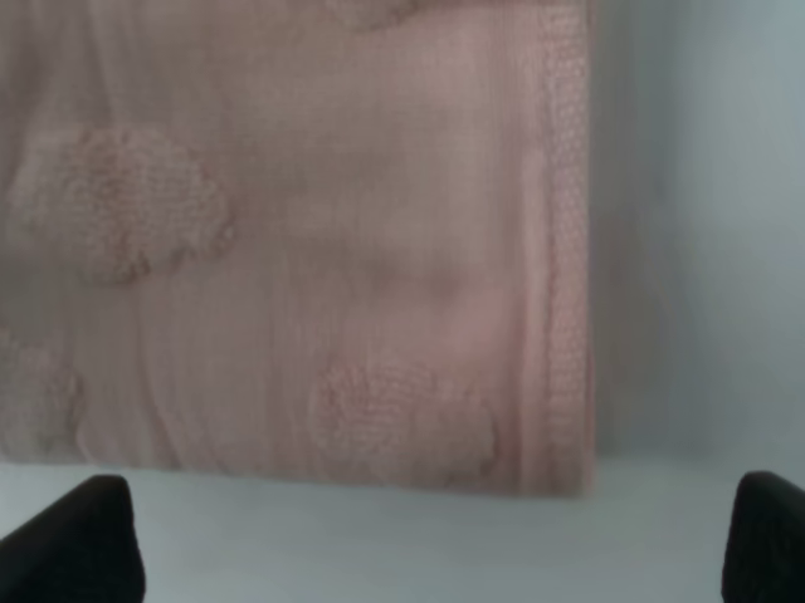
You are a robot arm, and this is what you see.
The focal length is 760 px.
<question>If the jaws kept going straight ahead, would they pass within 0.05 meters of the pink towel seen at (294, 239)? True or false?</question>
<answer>True</answer>
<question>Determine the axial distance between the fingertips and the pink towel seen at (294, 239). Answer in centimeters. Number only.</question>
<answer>5</answer>
